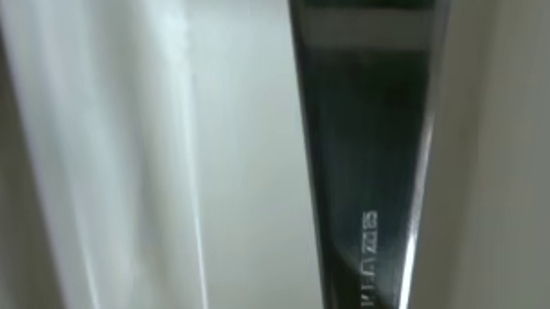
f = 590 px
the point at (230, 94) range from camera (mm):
148
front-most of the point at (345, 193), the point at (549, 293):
point at (345, 193)
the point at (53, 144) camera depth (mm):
104
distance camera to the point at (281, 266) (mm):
171
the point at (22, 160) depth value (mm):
152
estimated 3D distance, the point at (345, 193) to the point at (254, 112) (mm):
85
